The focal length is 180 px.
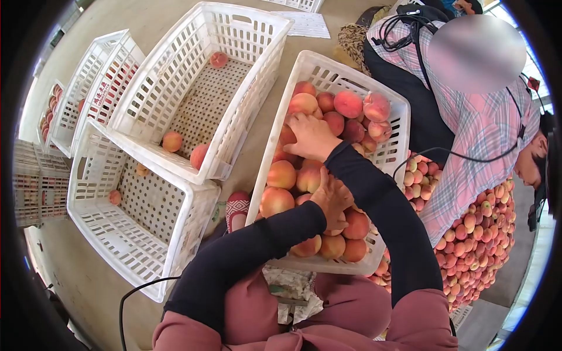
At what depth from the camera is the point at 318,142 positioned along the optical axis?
1.019ft

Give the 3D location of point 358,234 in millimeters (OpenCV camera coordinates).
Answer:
(181, 152, 407)

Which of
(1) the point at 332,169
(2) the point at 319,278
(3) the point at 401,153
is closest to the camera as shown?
(1) the point at 332,169

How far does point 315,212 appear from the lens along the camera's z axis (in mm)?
308

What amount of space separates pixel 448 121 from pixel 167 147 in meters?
0.863

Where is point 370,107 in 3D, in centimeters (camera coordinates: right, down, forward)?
(21.7, -17.0, 40.5)

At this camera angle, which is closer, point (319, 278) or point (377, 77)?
point (377, 77)

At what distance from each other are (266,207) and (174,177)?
20.3 centimetres

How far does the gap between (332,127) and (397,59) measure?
0.972 feet

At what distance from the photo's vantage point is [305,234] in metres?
0.301

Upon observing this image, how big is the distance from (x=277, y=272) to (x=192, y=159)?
0.511m

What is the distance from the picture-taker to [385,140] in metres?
0.481

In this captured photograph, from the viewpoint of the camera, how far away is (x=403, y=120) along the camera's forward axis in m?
0.417

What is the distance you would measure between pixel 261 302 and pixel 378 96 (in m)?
0.514

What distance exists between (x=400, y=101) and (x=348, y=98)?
0.563 feet

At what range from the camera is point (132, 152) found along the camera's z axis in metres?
0.299

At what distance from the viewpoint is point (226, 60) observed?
60.2 centimetres

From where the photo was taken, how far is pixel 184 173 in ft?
1.048

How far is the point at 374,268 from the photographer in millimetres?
380

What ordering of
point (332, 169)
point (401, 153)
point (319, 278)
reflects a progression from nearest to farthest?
point (332, 169), point (401, 153), point (319, 278)

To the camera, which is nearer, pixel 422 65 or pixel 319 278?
pixel 422 65

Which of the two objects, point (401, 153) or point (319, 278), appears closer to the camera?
point (401, 153)

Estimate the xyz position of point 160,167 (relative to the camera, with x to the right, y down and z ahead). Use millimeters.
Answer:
(-261, -13, 308)
